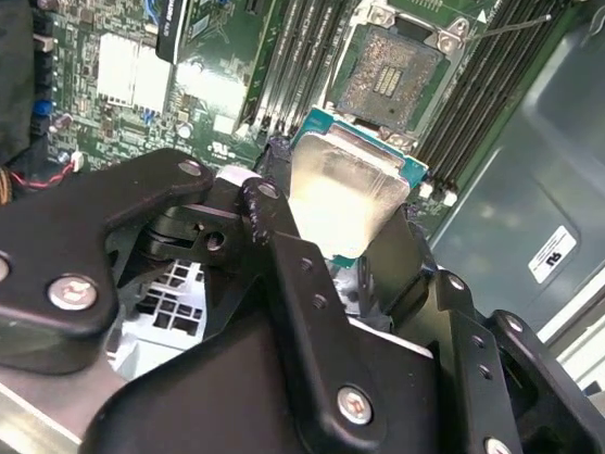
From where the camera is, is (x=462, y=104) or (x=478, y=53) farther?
(x=462, y=104)

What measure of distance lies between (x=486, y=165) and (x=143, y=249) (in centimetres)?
27.4

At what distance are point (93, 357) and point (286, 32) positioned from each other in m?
0.246

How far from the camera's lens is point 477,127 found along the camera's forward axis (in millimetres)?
298

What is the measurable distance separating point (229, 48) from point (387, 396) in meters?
0.253

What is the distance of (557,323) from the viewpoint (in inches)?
7.84

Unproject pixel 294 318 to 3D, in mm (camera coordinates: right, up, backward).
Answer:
(-1, -15, -72)

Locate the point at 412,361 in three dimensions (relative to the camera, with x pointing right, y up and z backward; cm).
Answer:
(2.2, -2.7, -8.8)

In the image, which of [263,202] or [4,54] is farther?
[4,54]

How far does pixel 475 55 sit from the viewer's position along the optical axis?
269 millimetres

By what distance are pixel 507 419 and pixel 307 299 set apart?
41 mm

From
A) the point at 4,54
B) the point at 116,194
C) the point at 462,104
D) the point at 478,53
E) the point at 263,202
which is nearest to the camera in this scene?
the point at 116,194

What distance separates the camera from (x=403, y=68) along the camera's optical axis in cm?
27.4

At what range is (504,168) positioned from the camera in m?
0.287

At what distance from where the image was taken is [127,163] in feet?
0.306

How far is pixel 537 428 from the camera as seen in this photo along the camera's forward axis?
0.308 ft

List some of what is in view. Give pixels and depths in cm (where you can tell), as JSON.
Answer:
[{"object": "thin wire locking lever", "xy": [518, 27]}, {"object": "cpu", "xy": [344, 196], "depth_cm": 14.6}]

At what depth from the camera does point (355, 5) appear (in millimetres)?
256
